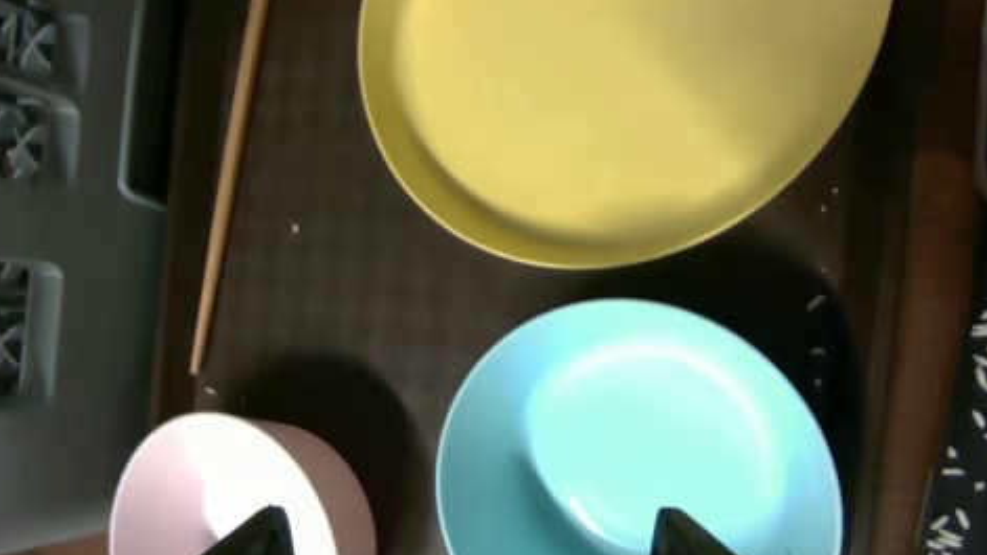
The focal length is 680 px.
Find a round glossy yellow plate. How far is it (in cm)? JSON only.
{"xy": [610, 82], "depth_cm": 24.9}
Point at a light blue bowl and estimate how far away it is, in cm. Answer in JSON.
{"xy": [625, 415], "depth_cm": 24.3}
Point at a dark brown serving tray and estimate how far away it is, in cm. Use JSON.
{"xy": [369, 306], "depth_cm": 29.1}
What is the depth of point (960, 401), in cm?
20.6
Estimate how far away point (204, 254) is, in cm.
32.5
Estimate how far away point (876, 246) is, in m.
0.215
